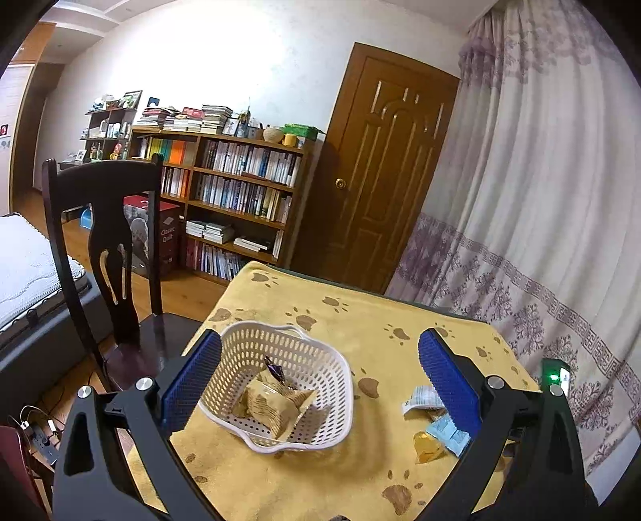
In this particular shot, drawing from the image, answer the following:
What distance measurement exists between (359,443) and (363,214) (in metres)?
1.68

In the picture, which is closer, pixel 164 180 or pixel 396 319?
pixel 396 319

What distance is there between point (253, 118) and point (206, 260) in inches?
45.18

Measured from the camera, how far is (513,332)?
0.69 metres

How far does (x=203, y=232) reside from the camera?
5.667 feet

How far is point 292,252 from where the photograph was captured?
1945 mm

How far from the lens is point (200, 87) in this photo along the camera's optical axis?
1.56 metres

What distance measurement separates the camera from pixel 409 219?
177.1 centimetres

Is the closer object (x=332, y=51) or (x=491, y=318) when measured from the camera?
(x=491, y=318)

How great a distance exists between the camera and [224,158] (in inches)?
62.68

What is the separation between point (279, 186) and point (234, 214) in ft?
1.31

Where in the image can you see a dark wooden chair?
(104, 248)

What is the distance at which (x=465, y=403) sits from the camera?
65mm

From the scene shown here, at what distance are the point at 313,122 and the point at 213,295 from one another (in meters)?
1.47

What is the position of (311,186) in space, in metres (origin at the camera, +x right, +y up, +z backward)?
(-0.048, 0.564, -1.770)

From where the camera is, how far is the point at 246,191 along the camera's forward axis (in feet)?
5.47

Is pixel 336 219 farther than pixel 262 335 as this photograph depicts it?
Yes

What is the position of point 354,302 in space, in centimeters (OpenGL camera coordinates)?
(9.0, -9.8, -59.8)
